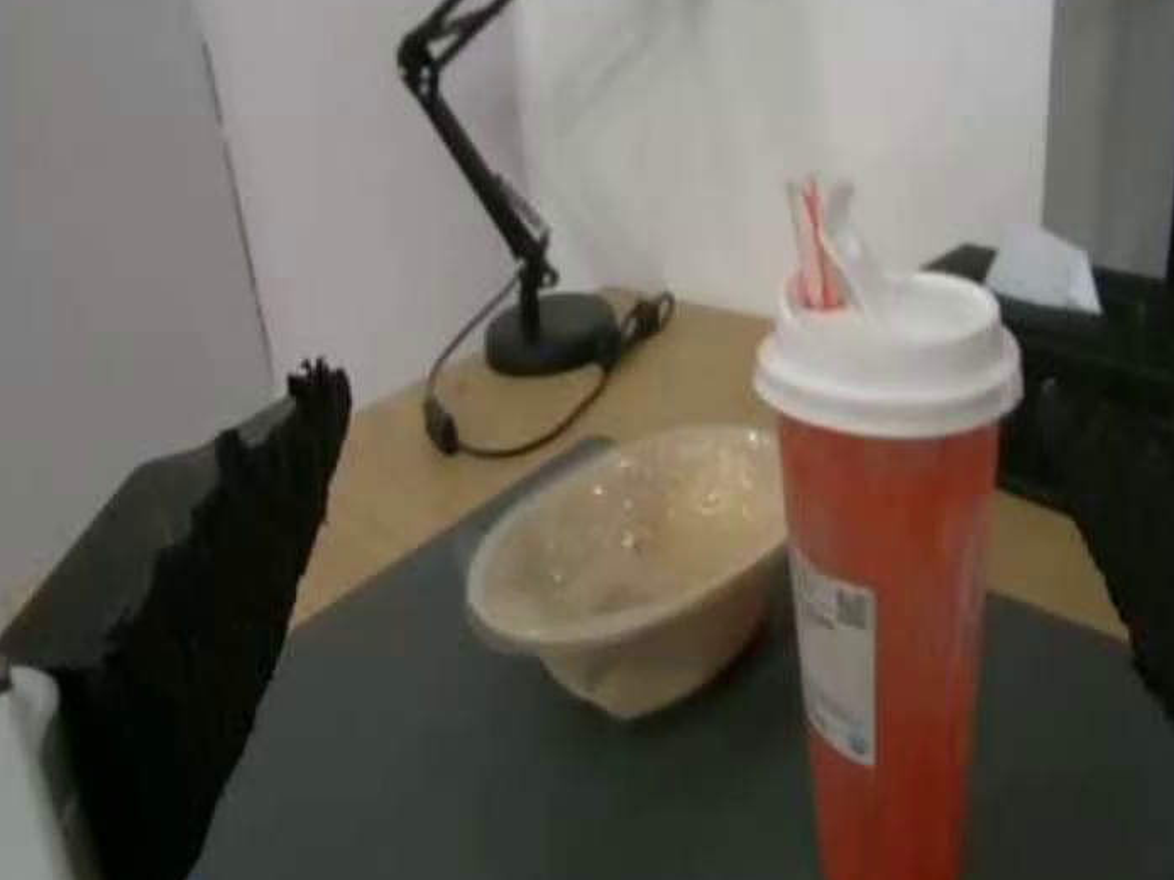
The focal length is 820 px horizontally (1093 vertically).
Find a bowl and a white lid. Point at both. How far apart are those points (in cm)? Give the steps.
Bowl: pixel (630, 574), depth ≈ 49.7 cm
White lid: pixel (927, 368), depth ≈ 25.6 cm
Offset in the image plane ≈ 12.6 cm
Depth offset = 49.7 − 25.6 = 24.1 cm
Total distance = √(offset in the image plane² + depth offset²) = √(12.6² + 24.1²) = 27.2 cm
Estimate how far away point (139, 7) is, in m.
0.992
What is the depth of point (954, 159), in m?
0.731
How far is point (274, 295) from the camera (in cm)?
114.4
